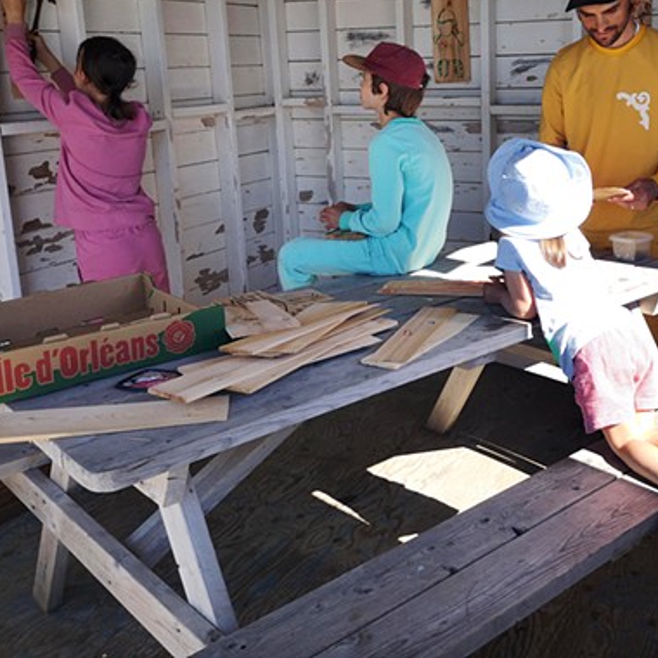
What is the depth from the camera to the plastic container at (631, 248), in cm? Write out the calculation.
Opposite edges: (609, 240), (653, 240)
Real span across the line of sight ≈ 17.7 cm
Span in pixels = 653 - 609 = 44 px
Focal length ≈ 910 px
Distance = focal length · real span / span in pixels = 910 · 17.7 / 44 = 366.1 cm
